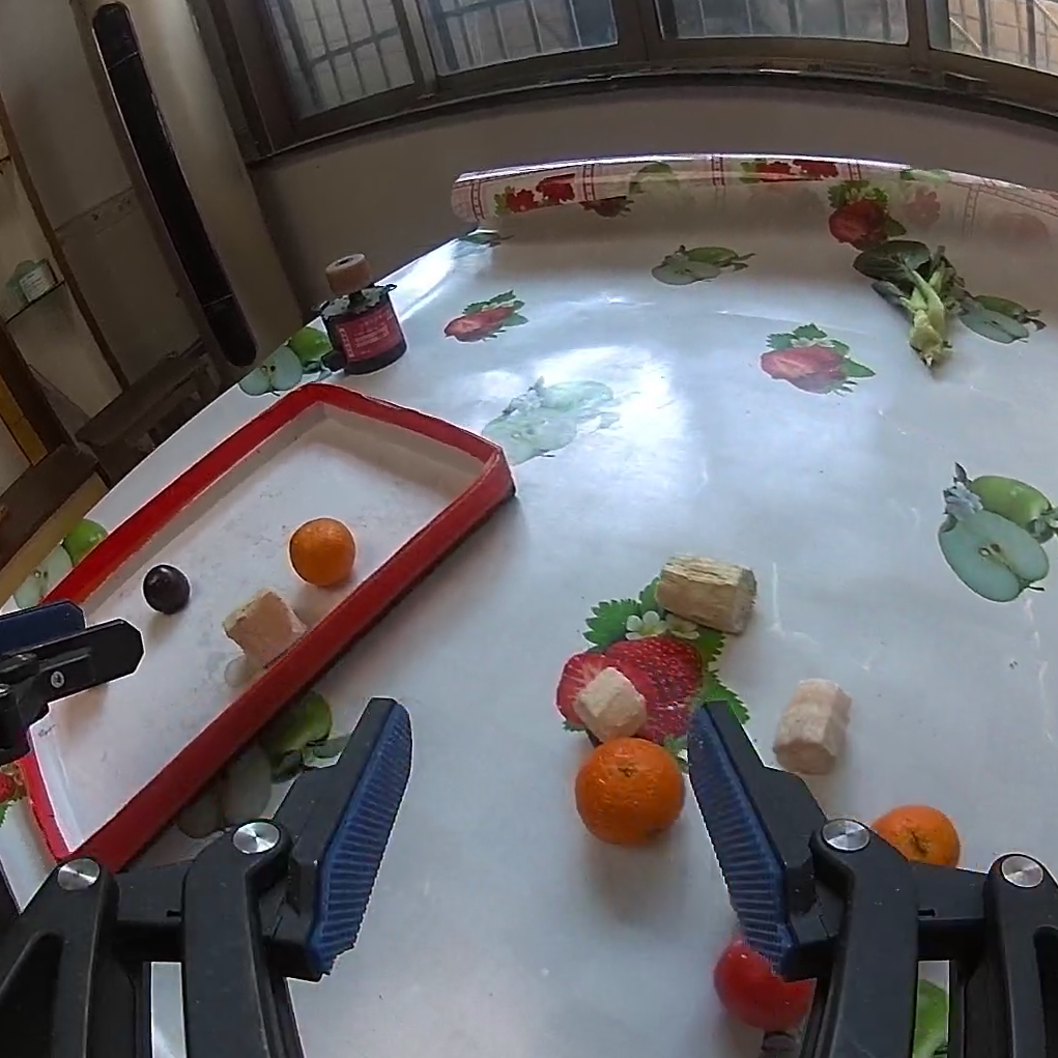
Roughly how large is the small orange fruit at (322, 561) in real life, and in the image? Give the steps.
Physical size ≈ 3.4 cm
Endpoints: (322, 518), (322, 587)
Apparent size = 587 - 518 = 69 px
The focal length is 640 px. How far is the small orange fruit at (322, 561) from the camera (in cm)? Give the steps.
Depth = focal length × physical size / apparent size = 640 × 3.4 / 69 = 31.5 cm
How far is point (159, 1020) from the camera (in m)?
0.163
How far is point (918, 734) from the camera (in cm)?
20.1
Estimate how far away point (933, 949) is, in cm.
6.2
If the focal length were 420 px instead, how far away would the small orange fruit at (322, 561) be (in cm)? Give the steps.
Depth = focal length × physical size / apparent size = 420 × 3.4 / 69 = 20.7 cm
